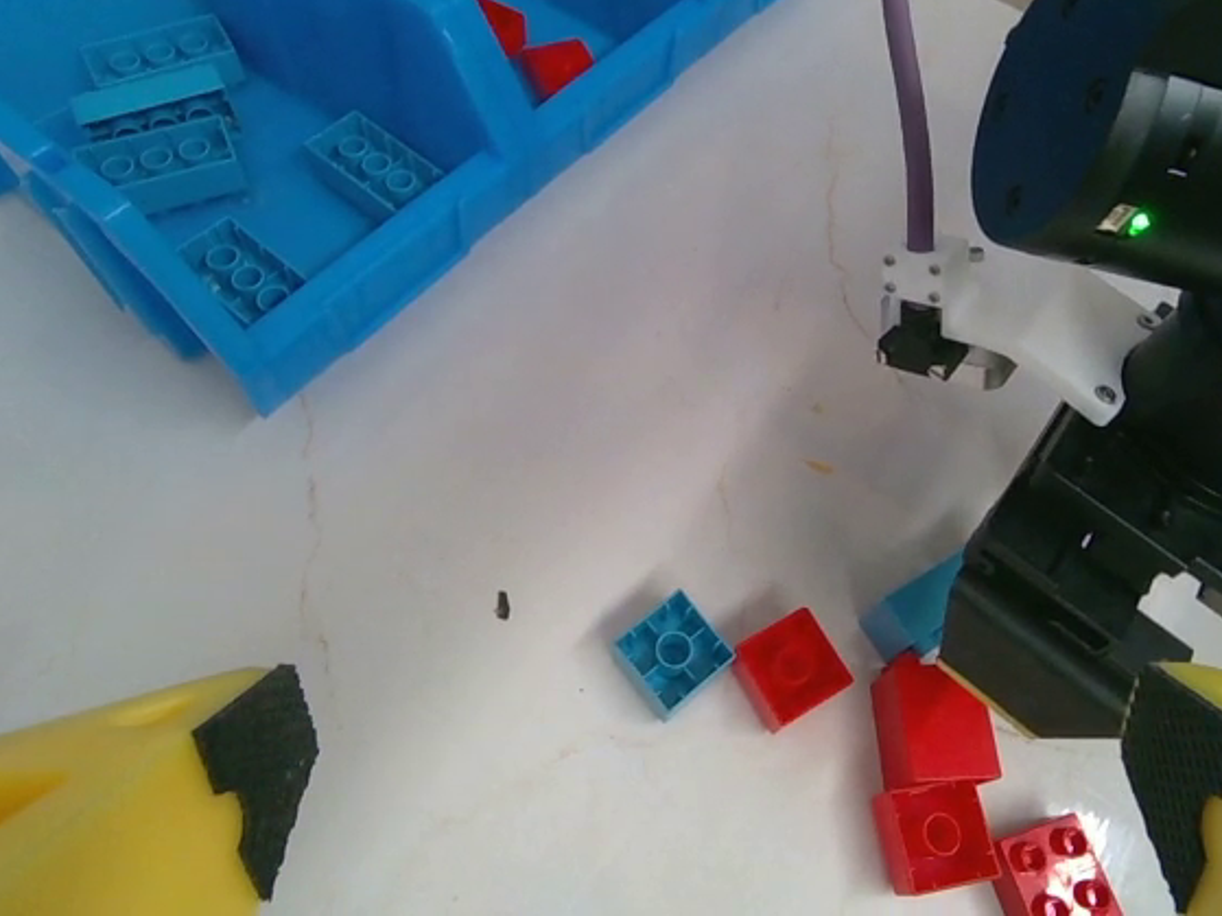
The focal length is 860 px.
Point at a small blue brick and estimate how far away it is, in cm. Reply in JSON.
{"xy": [184, 42], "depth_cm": 42.3}
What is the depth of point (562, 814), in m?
0.29
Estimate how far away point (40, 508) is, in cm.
32.5
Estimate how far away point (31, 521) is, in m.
0.32
